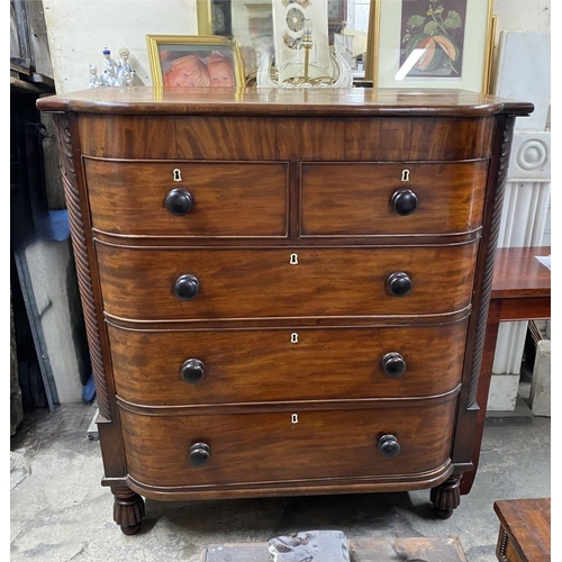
will need to grip the white figurine @ <112, 71>, how wide is it
A. 0.5ft
B. 0.3ft
A. 0.5ft
how long the wooden drawer front @ <284, 136> in real life
A. 4.7ft
B. 2.3ft
C. 1.6ft
D. 3.3ft
D. 3.3ft
gripper aperture needed for the turned bun foot @ <127, 509>?
A. 0.5ft
B. 0.3ft
B. 0.3ft
Would a 5.5ft slot accommodate the mahogany chest of drawers @ <284, 287> widthwise?
A. No
B. Yes
B. Yes
Estimate the actual length of the turned bun foot @ <127, 509>.
A. 0.3ft
B. 0.9ft
C. 0.5ft
D. 0.1ft
C. 0.5ft
